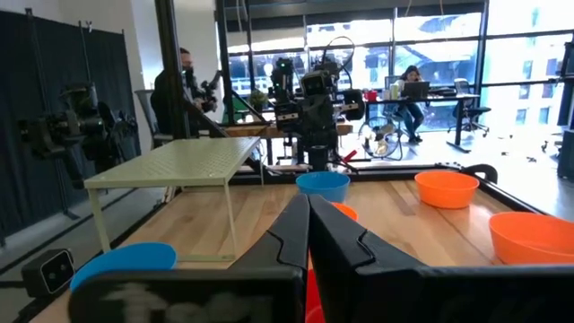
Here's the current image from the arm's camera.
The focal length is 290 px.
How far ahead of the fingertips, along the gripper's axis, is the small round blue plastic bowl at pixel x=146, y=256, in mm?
237
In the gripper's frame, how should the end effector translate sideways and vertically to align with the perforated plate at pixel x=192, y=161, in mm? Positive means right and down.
(-171, 122)
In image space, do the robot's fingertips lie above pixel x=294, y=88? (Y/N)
N.
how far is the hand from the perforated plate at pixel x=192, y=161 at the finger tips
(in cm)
42.7
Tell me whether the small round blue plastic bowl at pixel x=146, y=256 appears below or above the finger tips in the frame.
Below.
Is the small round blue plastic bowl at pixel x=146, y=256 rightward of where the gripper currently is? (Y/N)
N.
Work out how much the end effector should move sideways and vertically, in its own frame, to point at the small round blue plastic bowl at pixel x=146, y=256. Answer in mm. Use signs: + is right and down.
(-205, 212)
